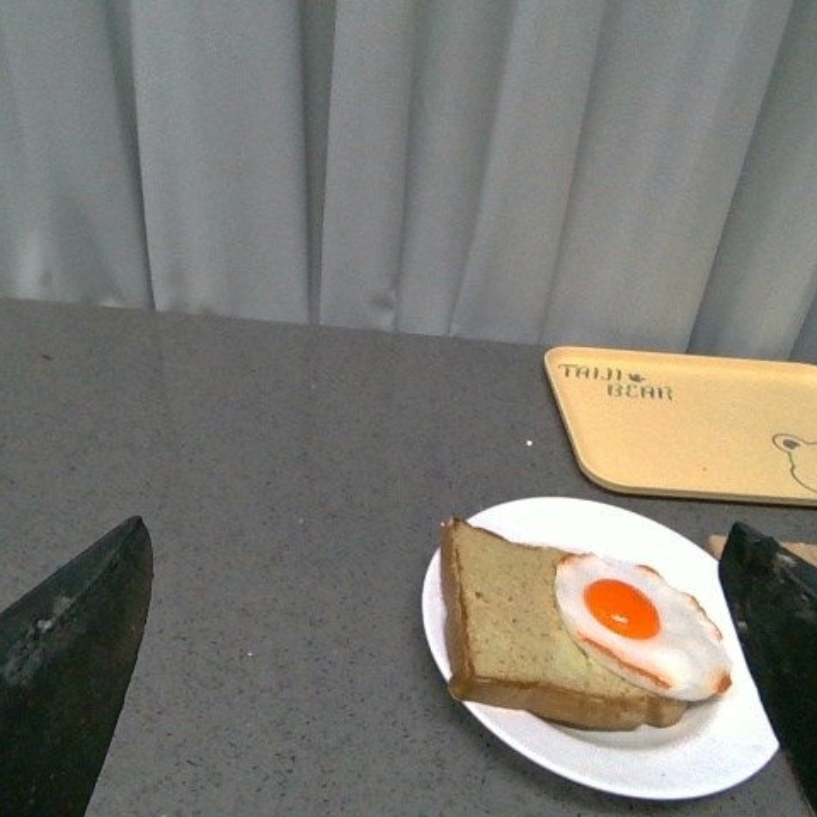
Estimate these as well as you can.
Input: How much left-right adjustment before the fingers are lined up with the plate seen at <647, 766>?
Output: Right: 125 millimeters.
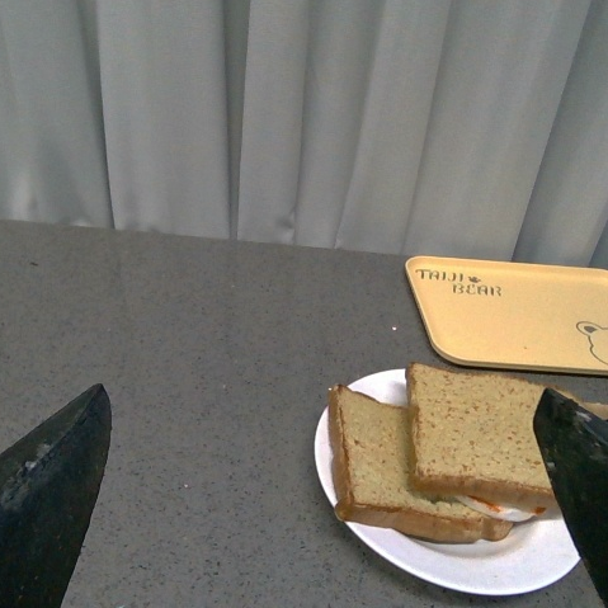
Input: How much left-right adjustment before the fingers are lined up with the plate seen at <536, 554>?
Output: Right: 166 millimeters.
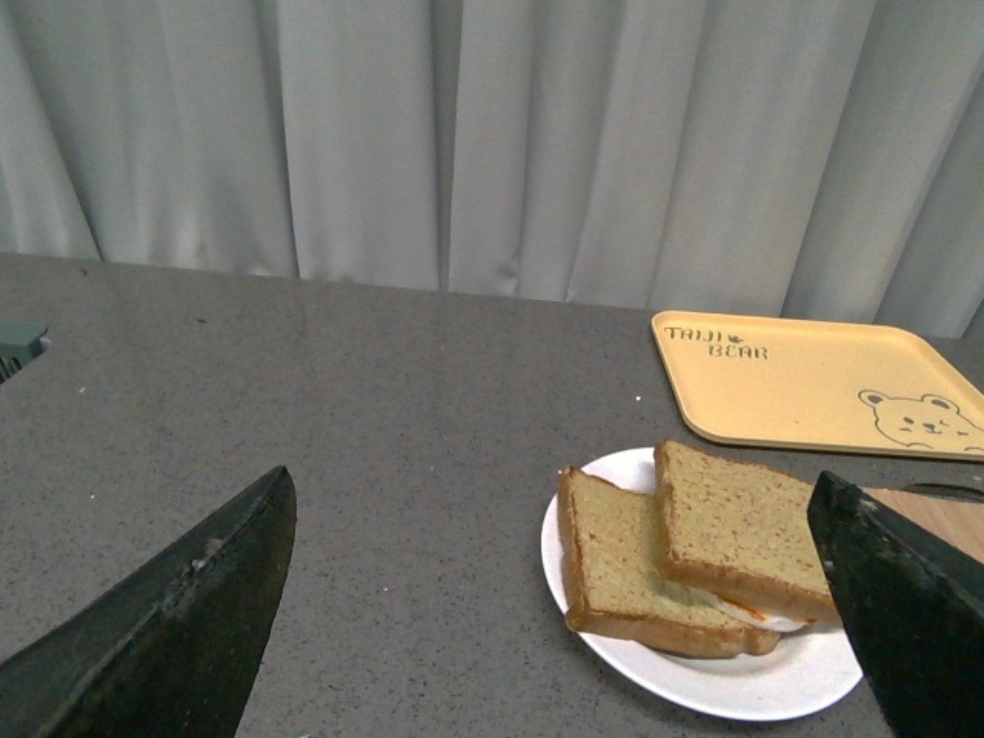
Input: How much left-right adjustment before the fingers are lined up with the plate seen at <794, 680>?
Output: Right: 154 millimeters.
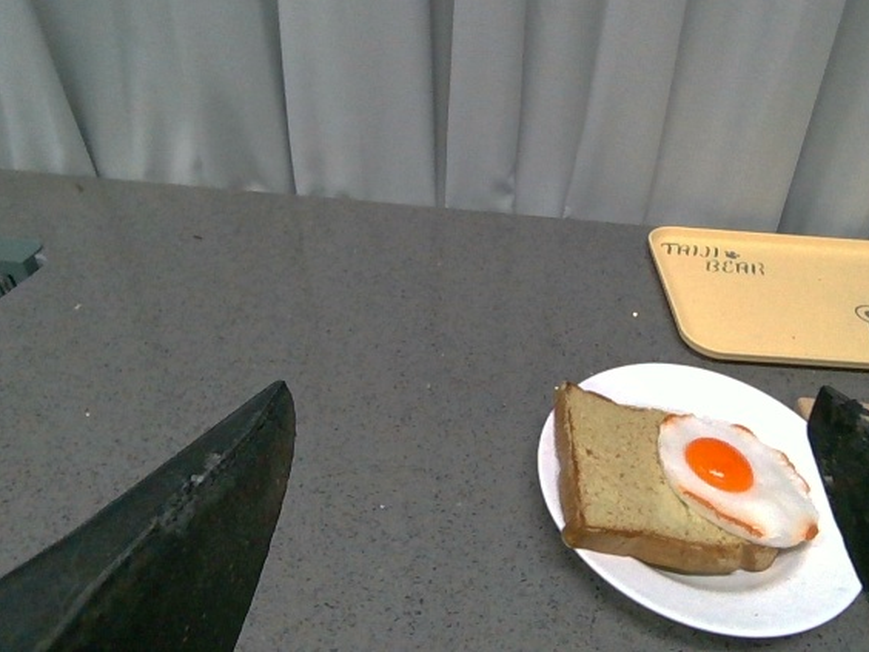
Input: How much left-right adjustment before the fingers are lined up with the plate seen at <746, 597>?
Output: Right: 130 millimeters.
